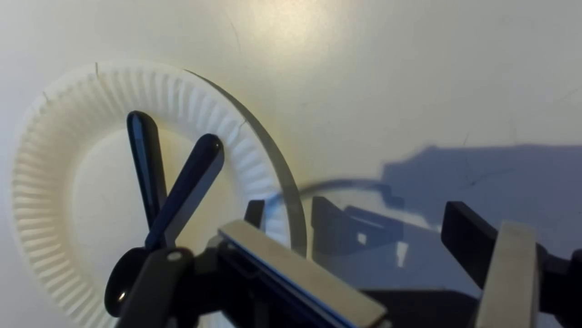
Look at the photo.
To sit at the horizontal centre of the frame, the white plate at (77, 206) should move right.
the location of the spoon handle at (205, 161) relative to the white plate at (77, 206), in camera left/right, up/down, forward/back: 11 cm right, 3 cm up and 4 cm back
